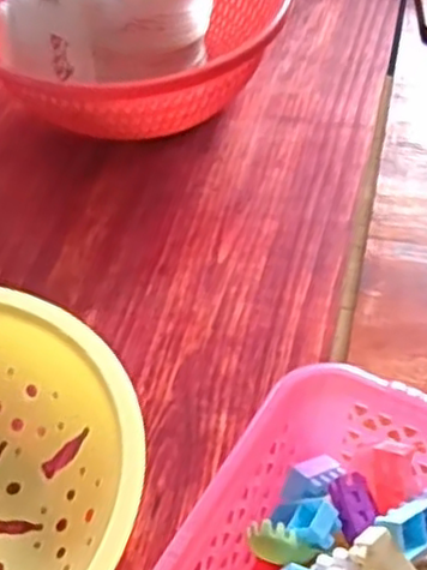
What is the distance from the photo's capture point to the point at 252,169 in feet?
2.167

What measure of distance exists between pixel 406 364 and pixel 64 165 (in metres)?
0.324

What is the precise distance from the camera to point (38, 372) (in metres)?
0.517

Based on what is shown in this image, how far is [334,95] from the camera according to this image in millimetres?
712

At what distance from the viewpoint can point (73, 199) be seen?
0.653 meters

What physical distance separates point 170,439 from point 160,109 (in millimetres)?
250

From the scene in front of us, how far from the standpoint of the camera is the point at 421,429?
0.420 meters

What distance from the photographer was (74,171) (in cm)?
67.5

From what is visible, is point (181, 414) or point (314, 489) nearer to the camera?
point (314, 489)

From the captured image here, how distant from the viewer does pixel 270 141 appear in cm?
68.1

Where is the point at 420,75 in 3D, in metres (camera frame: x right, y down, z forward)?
(0.183, -0.185, 0.724)

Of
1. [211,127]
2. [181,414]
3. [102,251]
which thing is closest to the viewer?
[181,414]

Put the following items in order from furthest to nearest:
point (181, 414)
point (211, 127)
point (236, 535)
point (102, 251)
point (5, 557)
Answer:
point (211, 127), point (102, 251), point (181, 414), point (5, 557), point (236, 535)

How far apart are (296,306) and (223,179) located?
141 millimetres

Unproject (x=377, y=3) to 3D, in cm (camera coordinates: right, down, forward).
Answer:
(15.8, -27.1, 79.7)

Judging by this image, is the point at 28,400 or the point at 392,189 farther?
the point at 392,189

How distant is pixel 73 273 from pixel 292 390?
9.15 inches

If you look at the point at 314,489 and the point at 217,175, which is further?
the point at 217,175

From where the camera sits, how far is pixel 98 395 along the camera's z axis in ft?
1.569

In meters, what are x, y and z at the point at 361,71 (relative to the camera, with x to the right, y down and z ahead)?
(0.132, -0.189, 0.731)

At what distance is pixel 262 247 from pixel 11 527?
0.258 metres

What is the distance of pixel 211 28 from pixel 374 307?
0.908 ft

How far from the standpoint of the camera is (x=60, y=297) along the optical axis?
1.926 ft
